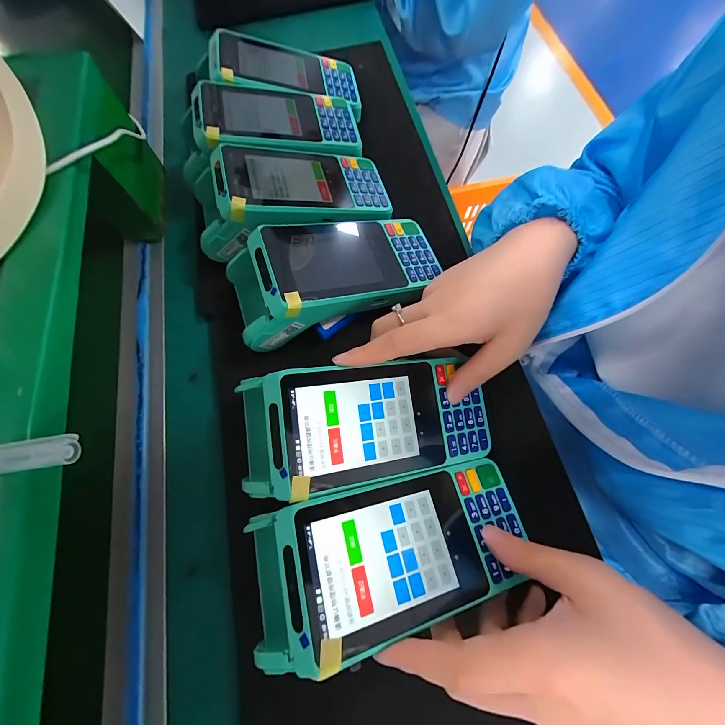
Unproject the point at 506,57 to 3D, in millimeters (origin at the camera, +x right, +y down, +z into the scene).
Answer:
(248, -526, 540)

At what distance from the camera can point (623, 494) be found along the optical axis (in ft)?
0.660

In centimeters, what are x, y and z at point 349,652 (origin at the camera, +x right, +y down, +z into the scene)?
(-0.6, 13.8, 14.9)

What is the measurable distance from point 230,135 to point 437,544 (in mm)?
348

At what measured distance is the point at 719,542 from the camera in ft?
0.511

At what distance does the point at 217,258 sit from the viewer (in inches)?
10.83

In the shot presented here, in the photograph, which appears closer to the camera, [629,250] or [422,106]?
[629,250]

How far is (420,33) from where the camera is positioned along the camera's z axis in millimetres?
474

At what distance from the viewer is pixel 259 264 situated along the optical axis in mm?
226

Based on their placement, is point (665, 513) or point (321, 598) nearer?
point (321, 598)

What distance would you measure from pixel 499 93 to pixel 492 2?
209 mm

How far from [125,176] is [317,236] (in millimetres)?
175

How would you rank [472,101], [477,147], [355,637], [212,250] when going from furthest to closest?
1. [477,147]
2. [472,101]
3. [212,250]
4. [355,637]

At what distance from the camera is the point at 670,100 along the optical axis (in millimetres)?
205

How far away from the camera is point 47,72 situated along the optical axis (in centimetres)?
24.3

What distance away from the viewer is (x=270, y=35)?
447mm

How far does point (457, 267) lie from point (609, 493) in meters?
0.188

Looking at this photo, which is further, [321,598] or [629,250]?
[629,250]

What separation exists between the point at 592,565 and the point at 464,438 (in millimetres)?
89

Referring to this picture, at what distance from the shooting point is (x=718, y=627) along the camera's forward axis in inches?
6.91

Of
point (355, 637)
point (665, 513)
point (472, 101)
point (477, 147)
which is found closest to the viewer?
point (355, 637)

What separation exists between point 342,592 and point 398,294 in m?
0.198

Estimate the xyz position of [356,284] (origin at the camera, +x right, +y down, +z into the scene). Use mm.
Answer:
(-5, -60, 239)
